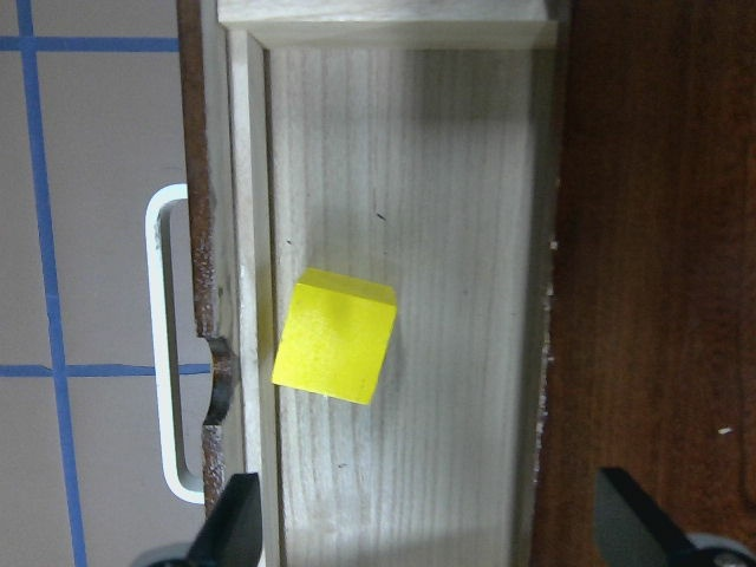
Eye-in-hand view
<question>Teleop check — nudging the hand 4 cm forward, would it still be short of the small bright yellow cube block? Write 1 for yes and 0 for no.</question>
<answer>1</answer>
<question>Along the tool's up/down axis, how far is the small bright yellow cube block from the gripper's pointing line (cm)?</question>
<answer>Up 3.2 cm</answer>
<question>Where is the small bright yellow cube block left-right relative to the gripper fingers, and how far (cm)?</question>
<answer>Left 3.2 cm</answer>
